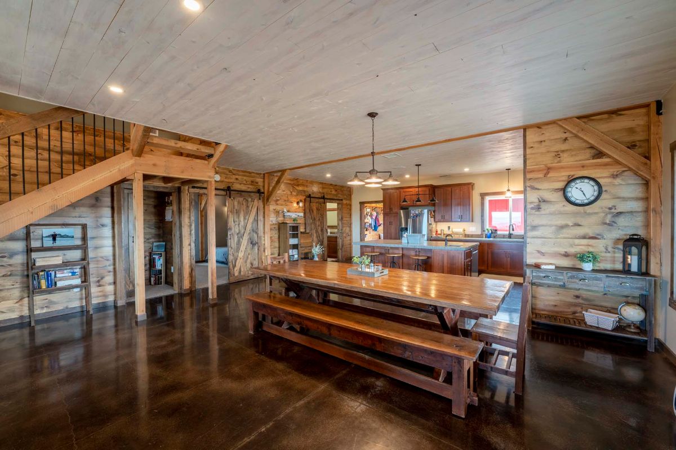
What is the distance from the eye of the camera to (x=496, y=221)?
8227 millimetres

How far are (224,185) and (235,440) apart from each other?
5.65 m

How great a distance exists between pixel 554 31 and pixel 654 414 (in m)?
2.92

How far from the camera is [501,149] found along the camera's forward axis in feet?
17.4

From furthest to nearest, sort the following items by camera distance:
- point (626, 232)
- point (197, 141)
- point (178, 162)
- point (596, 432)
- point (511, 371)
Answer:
point (197, 141) → point (178, 162) → point (626, 232) → point (511, 371) → point (596, 432)

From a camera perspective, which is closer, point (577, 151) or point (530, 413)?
point (530, 413)

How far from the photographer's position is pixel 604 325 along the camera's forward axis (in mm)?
3396

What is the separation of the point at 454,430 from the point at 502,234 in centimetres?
737

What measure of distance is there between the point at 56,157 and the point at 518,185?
988 cm

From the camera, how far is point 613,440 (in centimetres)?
187

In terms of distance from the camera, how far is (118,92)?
2.87 metres

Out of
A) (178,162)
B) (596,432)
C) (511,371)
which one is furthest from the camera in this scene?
(178,162)

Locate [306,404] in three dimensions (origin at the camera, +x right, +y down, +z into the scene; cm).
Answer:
(-26, 146, 227)

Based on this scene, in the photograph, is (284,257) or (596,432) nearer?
(596,432)

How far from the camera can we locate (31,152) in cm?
406

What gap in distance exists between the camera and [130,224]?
214 inches

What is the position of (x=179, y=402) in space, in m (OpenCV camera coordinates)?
(-1.31, 1.47, 2.31)

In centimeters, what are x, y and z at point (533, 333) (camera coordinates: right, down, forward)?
(255, 141, 366)

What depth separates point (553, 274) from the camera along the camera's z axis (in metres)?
3.56

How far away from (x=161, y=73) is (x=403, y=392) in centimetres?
354

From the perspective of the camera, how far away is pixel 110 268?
16.1 ft

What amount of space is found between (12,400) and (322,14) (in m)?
3.89

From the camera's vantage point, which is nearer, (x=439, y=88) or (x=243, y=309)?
(x=439, y=88)
